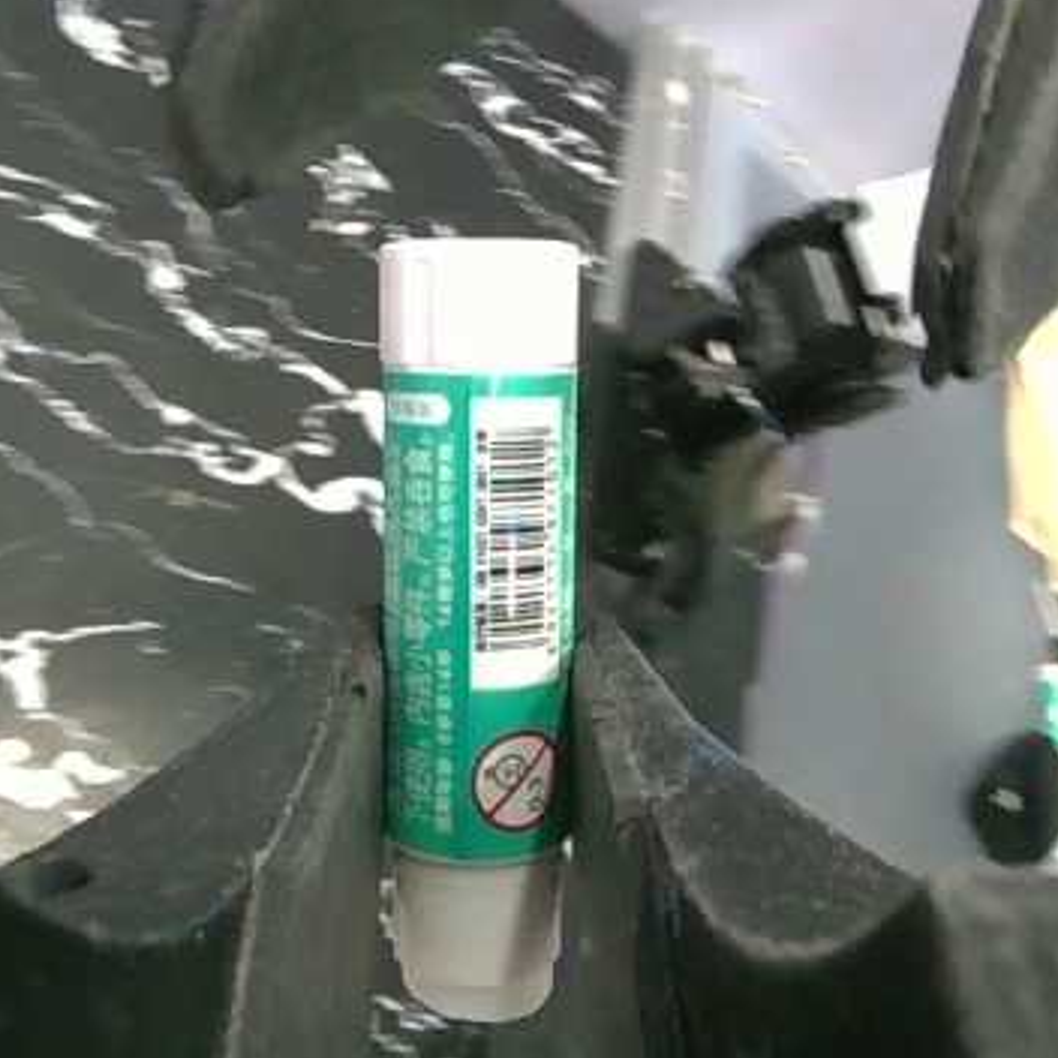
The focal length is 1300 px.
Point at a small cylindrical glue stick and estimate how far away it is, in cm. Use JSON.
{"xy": [479, 299], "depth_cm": 11.3}
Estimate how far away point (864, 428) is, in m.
0.778
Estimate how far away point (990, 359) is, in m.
0.092
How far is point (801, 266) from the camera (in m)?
0.540
